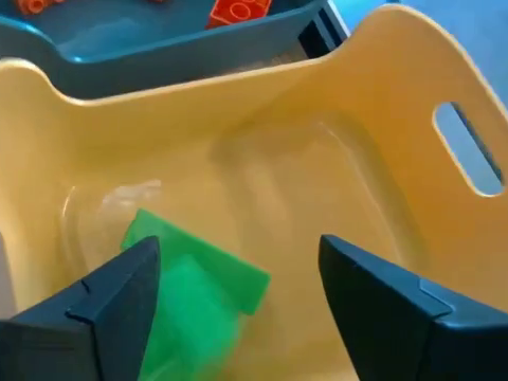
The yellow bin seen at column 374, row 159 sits 0.13 m from the gripper's fingertips.
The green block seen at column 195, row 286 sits 0.04 m from the gripper's fingertips.
